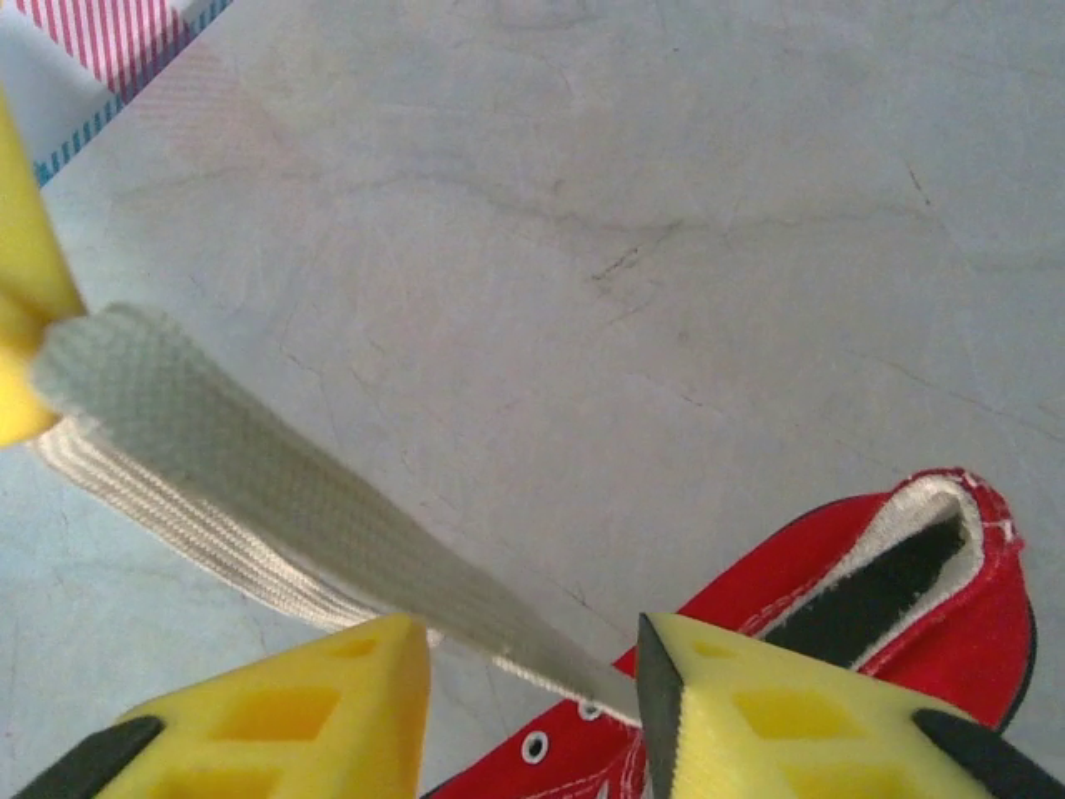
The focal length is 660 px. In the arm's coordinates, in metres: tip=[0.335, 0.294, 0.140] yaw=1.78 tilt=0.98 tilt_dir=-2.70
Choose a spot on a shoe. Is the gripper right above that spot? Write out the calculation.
Shoe: pixel (896, 586)
Spot straight below the gripper: (670, 698)
Error right in the picture ≈ 0.058 m
Error up in the picture ≈ 0.016 m
Picture right, in the arm's axes = (cos(yaw), sin(yaw)) = (cos(1.78), sin(1.78)) = (-0.208, 0.978)
Picture up, in the arm's axes = (-sin(yaw), cos(yaw)) = (-0.978, -0.208)
Move = error right × picture right + error up × picture up = 0.058 × (-0.208, 0.978) + 0.016 × (-0.978, -0.208) = (-0.028, 0.053) m
New position = tip + move = (0.335, 0.294) + (-0.028, 0.053) = (0.307, 0.347) m
Distance to move = √((-0.028)² + 0.053²) = 0.060 m
Lined up (within 0.02 m)? 0.060 ≥ 0.02, so no
